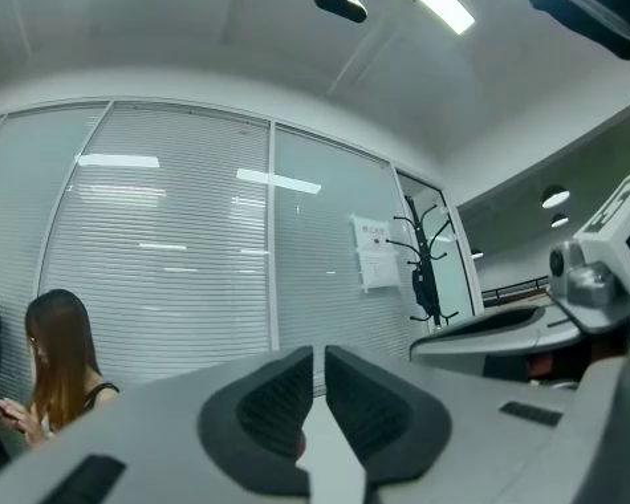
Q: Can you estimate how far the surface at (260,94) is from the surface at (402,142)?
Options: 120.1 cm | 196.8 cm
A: 120.1 cm
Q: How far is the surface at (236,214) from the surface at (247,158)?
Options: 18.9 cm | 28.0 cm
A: 28.0 cm
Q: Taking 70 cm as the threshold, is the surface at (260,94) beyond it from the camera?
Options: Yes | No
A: Yes
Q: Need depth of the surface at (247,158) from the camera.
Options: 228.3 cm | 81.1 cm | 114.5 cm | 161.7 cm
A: 81.1 cm
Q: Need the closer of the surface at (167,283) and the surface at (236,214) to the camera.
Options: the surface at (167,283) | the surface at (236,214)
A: the surface at (167,283)
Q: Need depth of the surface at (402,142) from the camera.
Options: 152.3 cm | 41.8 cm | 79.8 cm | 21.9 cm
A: 152.3 cm
